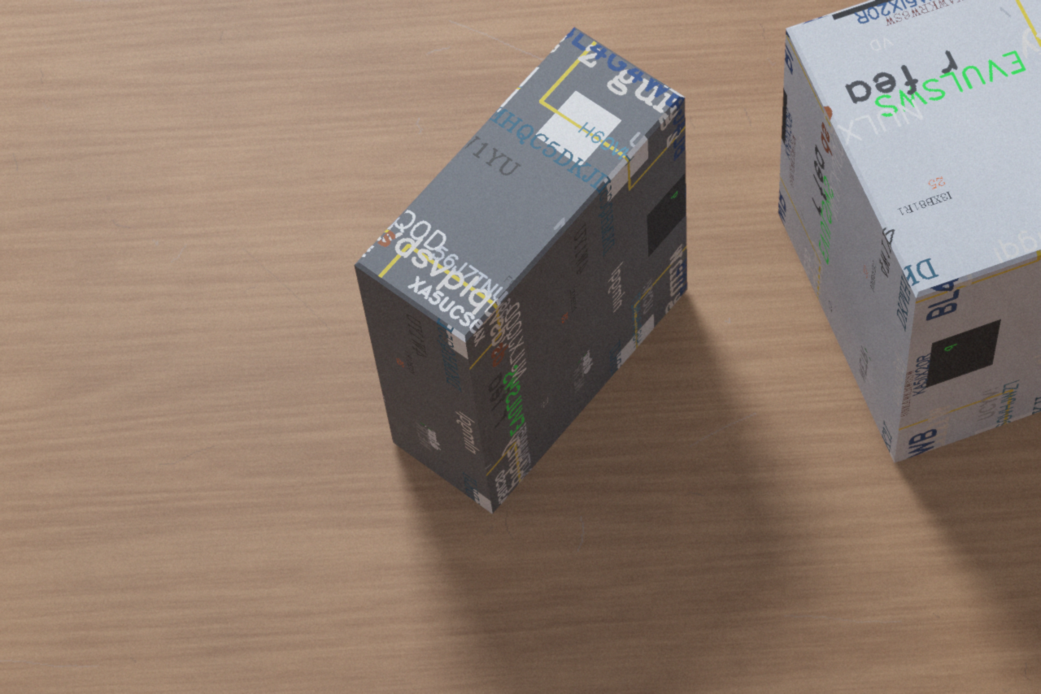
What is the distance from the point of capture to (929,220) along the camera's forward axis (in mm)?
586

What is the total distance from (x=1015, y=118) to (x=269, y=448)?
0.596 feet

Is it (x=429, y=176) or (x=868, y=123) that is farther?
(x=429, y=176)

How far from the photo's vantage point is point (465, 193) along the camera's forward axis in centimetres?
58.9

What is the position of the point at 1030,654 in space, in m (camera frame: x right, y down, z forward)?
(0.108, 0.065, 0.625)

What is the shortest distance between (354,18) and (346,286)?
0.074 meters

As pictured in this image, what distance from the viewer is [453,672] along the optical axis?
2.069 feet

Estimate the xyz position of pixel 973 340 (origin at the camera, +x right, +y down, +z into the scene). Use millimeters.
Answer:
(93, -1, 605)

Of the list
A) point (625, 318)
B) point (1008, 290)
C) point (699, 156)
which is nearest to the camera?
point (1008, 290)

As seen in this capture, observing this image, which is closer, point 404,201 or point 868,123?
point 868,123

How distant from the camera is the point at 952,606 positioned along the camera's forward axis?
631 mm

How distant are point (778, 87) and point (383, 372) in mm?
133

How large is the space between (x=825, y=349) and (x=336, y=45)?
142mm

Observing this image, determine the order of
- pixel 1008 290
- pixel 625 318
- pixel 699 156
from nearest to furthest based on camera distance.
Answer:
pixel 1008 290 → pixel 625 318 → pixel 699 156

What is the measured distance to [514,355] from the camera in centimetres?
60.1

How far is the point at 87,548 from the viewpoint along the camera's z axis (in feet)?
2.129

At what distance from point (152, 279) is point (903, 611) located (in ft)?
0.618

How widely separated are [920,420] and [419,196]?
12.3 cm

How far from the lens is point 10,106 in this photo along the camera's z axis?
2.308 feet

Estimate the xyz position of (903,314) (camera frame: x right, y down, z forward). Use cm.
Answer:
(7.7, -0.7, 59.3)

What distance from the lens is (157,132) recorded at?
698 millimetres

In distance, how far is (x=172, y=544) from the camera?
64.8cm

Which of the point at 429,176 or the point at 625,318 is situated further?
the point at 429,176
